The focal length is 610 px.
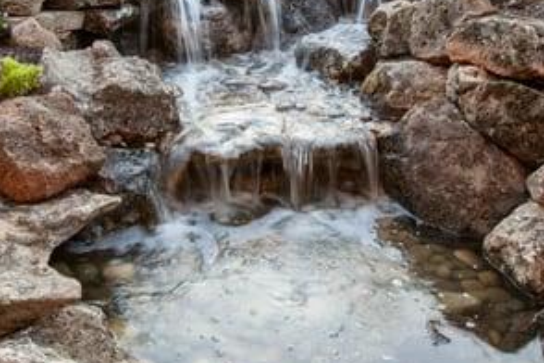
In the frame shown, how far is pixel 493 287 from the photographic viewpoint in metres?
3.40

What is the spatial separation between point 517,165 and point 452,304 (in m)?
1.11

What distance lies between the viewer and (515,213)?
3617mm

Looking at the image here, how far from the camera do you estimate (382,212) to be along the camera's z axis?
4090 millimetres

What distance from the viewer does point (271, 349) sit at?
9.48 ft

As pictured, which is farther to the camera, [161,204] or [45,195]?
[161,204]

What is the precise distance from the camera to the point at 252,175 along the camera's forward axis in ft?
13.4

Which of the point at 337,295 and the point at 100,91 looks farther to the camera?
the point at 100,91

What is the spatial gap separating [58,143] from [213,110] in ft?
5.09

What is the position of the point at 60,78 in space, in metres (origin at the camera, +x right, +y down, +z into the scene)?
(-1.36, -0.66, 3.82)

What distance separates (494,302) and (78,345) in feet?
6.76

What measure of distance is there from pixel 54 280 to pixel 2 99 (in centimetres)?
134

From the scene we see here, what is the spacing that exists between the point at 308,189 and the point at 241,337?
142 cm

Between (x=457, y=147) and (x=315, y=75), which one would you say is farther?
(x=315, y=75)

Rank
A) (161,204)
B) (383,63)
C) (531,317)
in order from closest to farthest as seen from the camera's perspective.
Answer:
1. (531,317)
2. (161,204)
3. (383,63)

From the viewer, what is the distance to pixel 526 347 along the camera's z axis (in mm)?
3032

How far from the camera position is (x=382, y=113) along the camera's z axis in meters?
4.60

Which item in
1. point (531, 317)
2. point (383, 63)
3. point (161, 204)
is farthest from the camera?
point (383, 63)

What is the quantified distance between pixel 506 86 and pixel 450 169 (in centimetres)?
61

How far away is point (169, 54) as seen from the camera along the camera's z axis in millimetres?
5479

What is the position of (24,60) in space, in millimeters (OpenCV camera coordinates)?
(-1675, -820, 4014)

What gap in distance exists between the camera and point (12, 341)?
2498 millimetres

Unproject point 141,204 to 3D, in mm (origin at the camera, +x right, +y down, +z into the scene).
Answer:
(-788, 132, 3699)
